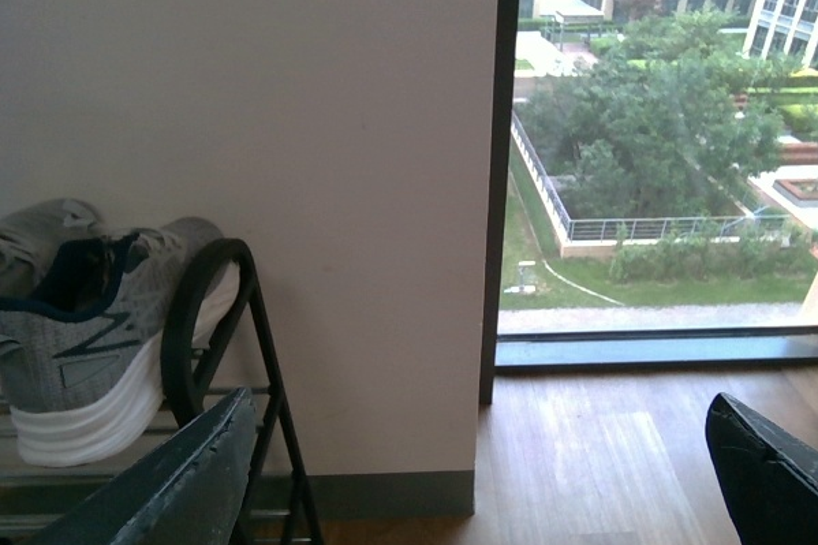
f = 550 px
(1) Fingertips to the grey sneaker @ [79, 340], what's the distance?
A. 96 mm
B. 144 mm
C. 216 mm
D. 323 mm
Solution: D
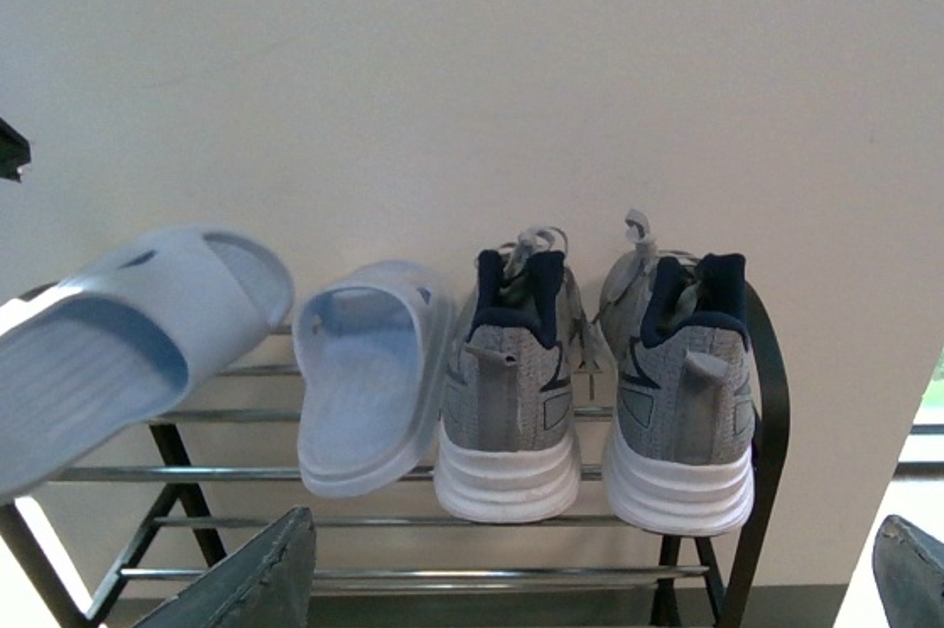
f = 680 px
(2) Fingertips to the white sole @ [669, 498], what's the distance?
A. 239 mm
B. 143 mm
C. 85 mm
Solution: A
